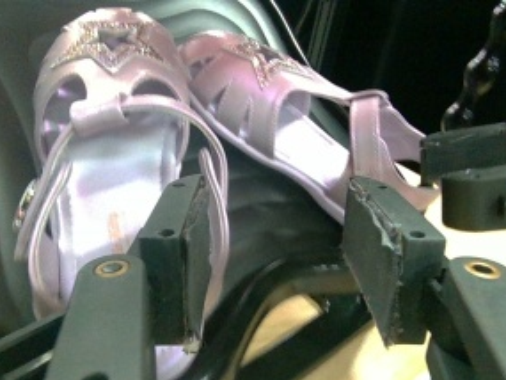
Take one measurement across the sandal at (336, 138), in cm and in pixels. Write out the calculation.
Actual size: about 17.4 cm
Opposite edges: (194, 36), (427, 204)
Apparent size = sqrt((427 - 194)^2 + (204 - 36)^2) = 287 px
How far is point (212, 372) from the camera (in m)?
0.151
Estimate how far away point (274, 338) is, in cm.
29.4
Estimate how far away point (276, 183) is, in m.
0.233
